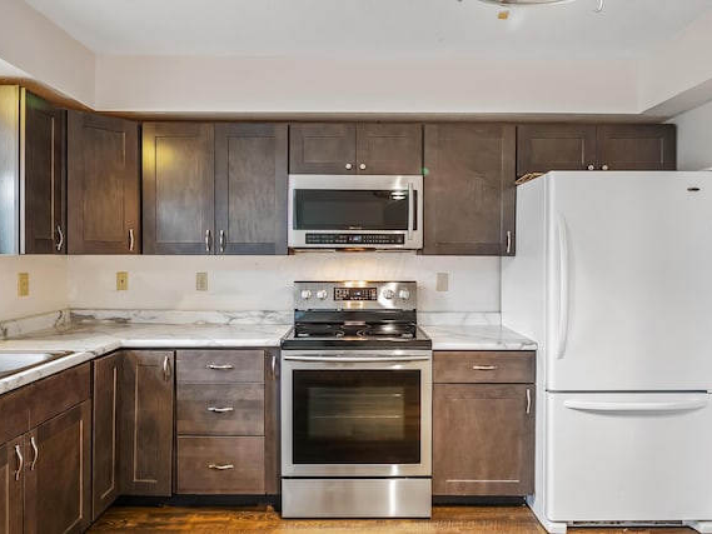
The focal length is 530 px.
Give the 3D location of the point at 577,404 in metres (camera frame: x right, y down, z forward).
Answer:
(1.01, 0.63, 2.43)

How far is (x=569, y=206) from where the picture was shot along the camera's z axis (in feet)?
7.88

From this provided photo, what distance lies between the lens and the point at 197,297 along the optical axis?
3241 millimetres

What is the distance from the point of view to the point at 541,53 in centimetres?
273

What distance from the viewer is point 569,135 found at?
2.89m

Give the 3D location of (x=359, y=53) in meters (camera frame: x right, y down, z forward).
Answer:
(0.02, -1.10, 2.75)

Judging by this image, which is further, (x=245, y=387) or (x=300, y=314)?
(x=300, y=314)

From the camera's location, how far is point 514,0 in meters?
1.62

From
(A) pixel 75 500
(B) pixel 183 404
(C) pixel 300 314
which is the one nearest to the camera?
(A) pixel 75 500

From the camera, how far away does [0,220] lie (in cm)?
225

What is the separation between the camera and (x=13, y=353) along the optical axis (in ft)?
7.31

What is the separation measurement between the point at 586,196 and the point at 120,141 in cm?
232

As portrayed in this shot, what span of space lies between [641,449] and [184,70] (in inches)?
115

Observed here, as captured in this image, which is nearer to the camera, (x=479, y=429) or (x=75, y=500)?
(x=75, y=500)

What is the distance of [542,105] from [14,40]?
2.47 m

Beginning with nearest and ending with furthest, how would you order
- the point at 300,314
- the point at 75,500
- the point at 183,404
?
the point at 75,500 < the point at 183,404 < the point at 300,314

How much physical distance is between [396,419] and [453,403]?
29cm

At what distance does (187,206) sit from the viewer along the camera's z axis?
114 inches

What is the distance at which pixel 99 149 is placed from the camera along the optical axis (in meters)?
2.69

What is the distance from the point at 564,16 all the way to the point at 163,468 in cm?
279

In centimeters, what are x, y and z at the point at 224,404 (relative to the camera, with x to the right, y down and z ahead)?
(-64, 67, 261)

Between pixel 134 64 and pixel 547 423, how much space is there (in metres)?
2.75

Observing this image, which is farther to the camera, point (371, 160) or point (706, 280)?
point (371, 160)
